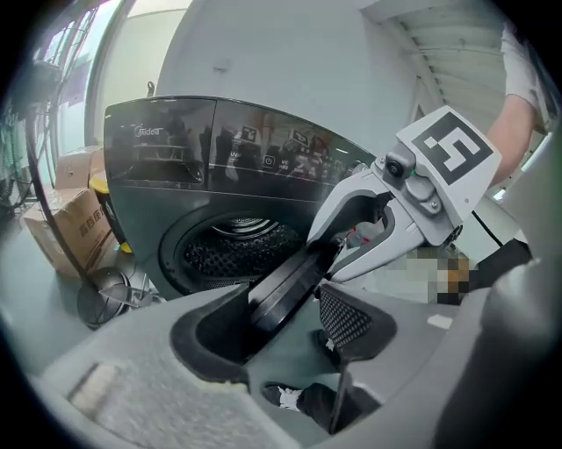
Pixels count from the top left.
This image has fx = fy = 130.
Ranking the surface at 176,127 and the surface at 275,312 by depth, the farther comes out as the surface at 176,127.
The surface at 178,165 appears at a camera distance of 15.7 cm.
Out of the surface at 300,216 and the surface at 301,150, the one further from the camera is the surface at 300,216.
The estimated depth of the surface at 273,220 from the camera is 27.9 cm.
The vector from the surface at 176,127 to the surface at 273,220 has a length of 23.4 cm.
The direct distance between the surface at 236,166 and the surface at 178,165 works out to 8.8 cm.
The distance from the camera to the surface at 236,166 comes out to 18.5 cm.
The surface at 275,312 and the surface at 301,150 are 22.0 cm apart.
